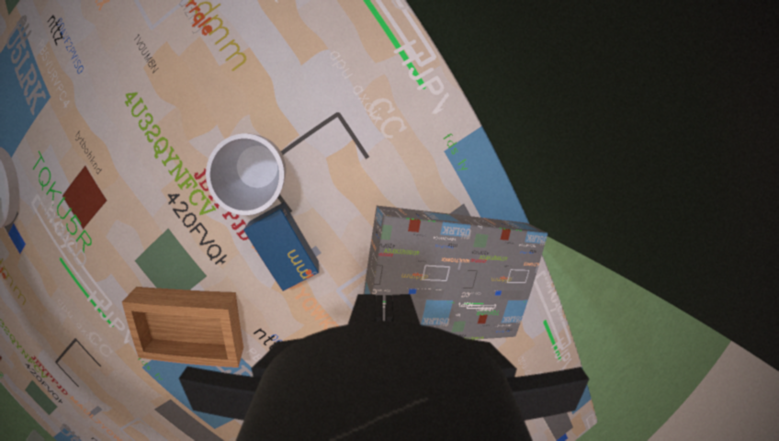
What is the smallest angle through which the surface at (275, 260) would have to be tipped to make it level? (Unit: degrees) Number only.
0
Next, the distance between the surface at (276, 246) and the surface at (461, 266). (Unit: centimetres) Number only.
15.1
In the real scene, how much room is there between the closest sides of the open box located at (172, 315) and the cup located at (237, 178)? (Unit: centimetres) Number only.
8.9
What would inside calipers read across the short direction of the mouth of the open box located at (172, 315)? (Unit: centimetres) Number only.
4.5
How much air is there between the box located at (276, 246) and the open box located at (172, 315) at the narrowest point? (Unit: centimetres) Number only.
4.8
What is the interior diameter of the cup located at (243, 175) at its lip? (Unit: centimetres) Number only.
4.9
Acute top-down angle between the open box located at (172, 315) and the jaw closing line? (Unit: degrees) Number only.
4
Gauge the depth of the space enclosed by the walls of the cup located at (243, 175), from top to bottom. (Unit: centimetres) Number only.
5.0
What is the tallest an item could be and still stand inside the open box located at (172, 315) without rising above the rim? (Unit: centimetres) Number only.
2.4
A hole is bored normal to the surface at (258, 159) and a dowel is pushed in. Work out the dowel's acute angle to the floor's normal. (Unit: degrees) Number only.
0
